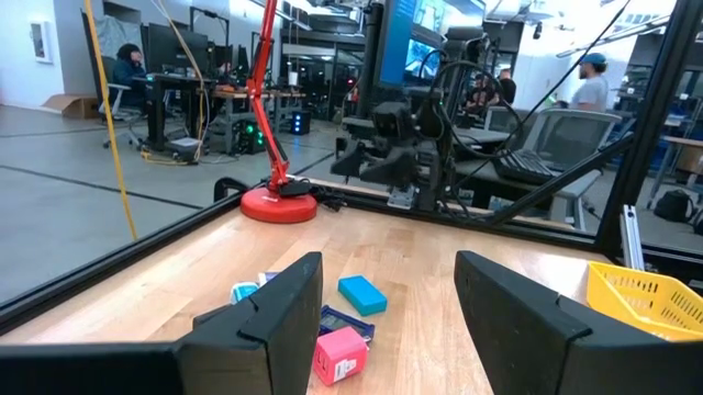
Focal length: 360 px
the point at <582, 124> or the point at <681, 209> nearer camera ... The point at <582, 124>
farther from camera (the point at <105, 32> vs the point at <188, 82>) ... The point at <105, 32>
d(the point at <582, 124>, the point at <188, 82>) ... 3.5 metres
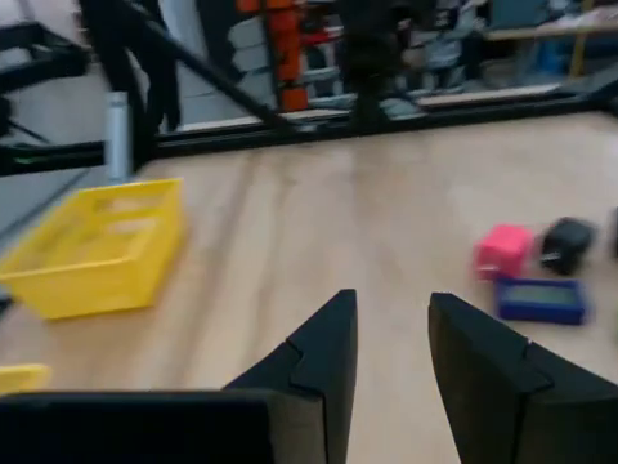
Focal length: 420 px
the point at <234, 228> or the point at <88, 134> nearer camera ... The point at <234, 228>
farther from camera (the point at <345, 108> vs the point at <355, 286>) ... The point at <345, 108>
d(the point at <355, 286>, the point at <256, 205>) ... 0.2 metres
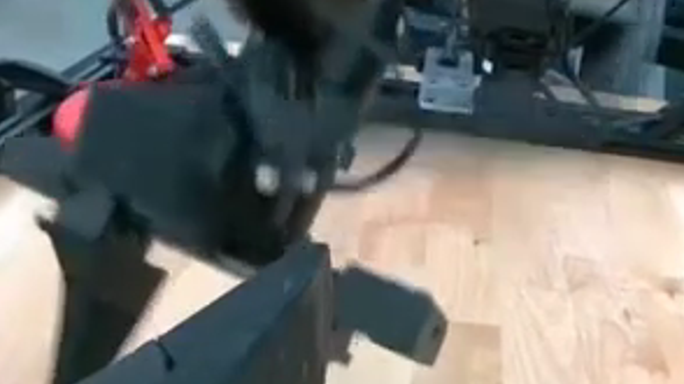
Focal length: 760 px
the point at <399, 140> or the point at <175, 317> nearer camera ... The point at <175, 317>
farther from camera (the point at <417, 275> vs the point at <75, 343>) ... The point at <417, 275>
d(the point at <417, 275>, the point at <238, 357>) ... 0.4 metres
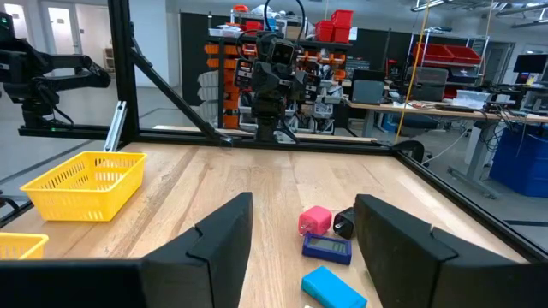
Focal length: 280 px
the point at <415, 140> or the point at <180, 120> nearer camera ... The point at <415, 140>
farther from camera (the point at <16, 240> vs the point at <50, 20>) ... The point at <50, 20>
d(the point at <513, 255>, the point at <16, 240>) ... 0.6 metres
